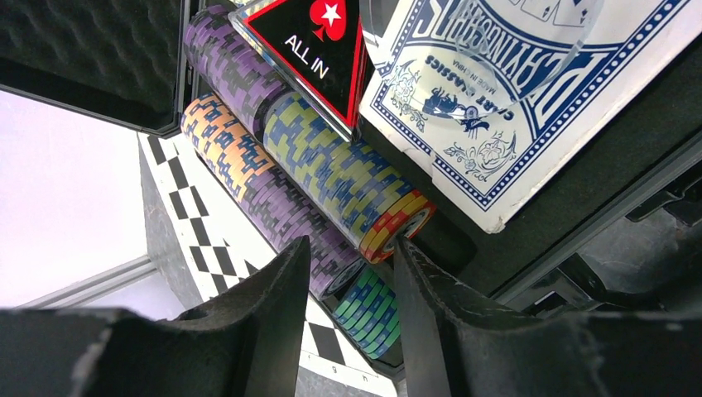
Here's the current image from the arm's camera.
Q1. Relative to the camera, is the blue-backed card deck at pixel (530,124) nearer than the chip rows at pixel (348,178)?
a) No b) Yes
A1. b

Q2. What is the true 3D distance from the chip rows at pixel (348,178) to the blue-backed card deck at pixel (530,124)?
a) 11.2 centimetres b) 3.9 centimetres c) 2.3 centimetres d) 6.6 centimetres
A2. d

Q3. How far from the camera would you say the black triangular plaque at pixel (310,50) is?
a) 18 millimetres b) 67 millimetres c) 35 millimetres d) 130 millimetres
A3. d

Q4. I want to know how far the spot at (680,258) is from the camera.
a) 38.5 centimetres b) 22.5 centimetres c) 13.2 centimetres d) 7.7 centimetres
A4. c

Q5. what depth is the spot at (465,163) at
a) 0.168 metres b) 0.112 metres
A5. b

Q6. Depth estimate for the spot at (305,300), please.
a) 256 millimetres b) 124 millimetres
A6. b

